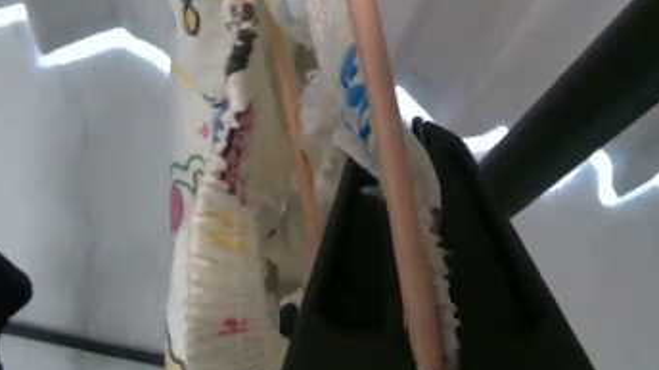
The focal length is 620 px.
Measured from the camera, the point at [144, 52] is 1215 mm away.
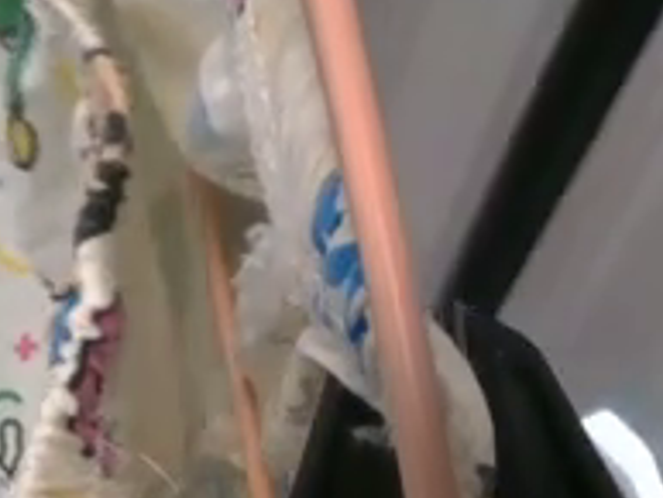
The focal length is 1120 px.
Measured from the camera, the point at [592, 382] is 1359 mm away.
